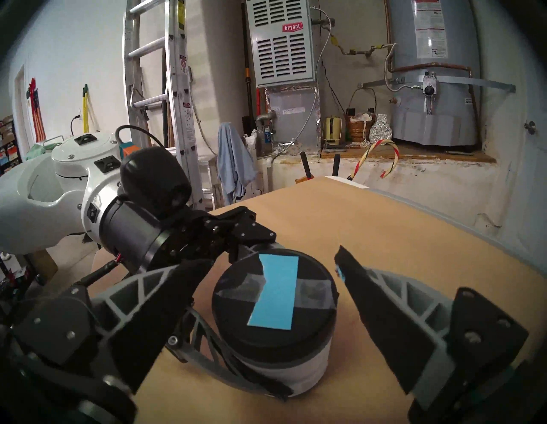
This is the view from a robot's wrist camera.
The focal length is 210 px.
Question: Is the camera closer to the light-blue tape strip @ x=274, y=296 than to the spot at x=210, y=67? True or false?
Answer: True

